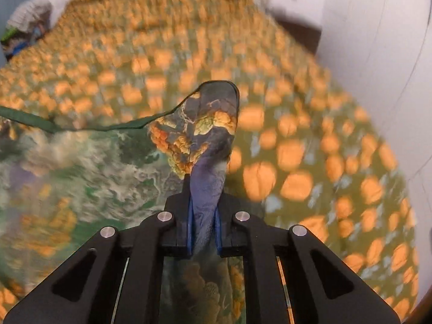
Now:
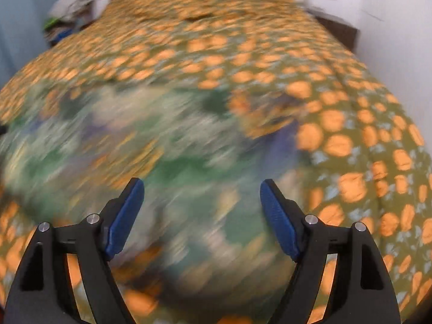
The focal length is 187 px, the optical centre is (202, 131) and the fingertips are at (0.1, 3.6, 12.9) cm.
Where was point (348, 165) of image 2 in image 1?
[308, 209]
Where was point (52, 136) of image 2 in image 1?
out of view
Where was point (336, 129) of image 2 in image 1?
[294, 166]
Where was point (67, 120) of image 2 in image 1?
out of view
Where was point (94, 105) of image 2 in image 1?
[25, 151]
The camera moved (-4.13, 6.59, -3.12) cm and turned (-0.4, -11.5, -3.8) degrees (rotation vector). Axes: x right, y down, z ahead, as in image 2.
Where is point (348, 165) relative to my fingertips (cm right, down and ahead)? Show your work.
Same point in image 1: (308, 209)
Lens distortion: too large to triangulate
Estimated depth ~ 21.2 cm
Right of the camera ~ 21.9 cm
Down from the camera ~ 5.0 cm
From the fingertips = (right, down, depth) - fingertips = (21.9, 5.0, 21.2) - (0.1, 3.6, 12.9) = (21.8, 1.4, 8.3) cm
Is that point where the fingertips would close? no
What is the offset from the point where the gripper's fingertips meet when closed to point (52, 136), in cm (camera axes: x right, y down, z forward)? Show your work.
Same point in image 1: out of view, so can't triangulate
Estimated depth ~ 23.0 cm
Right of the camera ~ -24.5 cm
Down from the camera ~ 0.7 cm
From the fingertips = (right, down, depth) - fingertips = (-24.5, 0.7, 23.0) - (0.1, 3.6, 12.9) = (-24.6, -2.9, 10.1) cm
Is that point where the fingertips would close? no
